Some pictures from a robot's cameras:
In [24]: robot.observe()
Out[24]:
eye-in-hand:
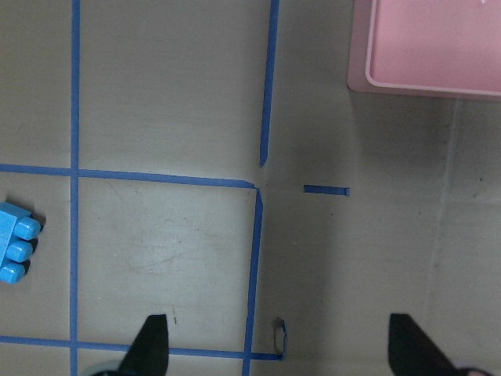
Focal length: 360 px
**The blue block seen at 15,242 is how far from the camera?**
0.452 meters

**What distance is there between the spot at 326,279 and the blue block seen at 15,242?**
0.403 meters

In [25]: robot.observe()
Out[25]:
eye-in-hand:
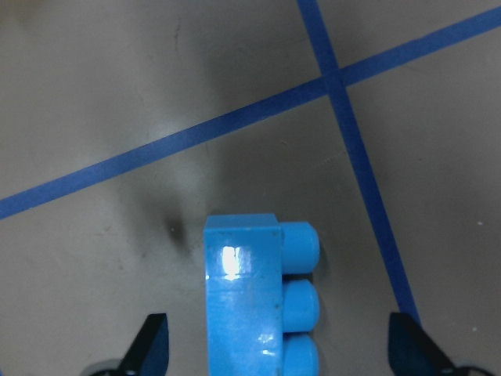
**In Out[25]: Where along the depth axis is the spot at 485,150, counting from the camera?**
0.202 meters

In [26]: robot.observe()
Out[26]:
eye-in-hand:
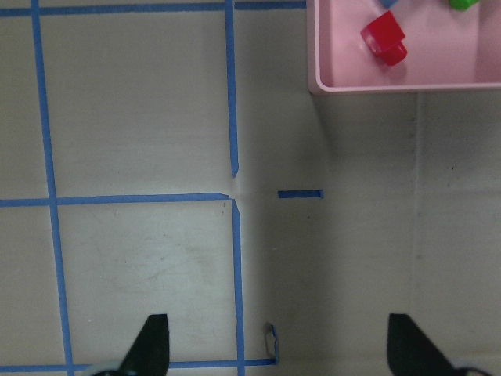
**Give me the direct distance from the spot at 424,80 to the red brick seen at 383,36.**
0.086 meters

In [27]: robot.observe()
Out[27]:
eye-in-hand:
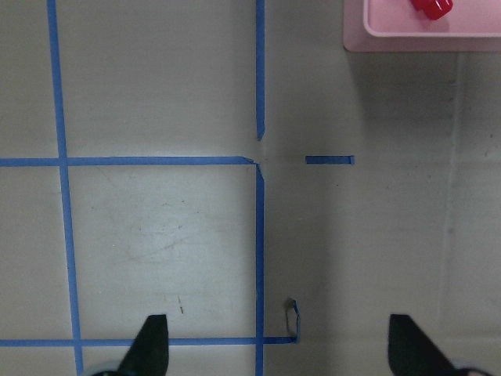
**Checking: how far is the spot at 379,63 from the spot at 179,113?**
0.246 meters

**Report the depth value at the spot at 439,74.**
0.435 meters

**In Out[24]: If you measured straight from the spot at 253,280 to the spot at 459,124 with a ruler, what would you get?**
0.336 meters

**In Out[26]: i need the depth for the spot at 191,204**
0.480 meters

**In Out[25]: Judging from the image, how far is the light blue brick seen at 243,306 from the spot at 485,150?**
0.157 meters

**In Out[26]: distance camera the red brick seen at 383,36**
0.423 meters

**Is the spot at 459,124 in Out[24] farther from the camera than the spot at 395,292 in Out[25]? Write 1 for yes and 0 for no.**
1

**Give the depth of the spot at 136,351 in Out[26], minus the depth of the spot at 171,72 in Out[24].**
-0.334 meters

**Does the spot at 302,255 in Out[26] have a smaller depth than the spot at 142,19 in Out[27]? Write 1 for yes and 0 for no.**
0

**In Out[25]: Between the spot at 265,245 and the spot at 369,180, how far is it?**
0.072 meters

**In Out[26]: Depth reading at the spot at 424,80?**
0.460 meters

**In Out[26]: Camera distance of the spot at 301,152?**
0.472 meters

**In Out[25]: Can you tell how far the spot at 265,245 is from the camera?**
0.172 meters

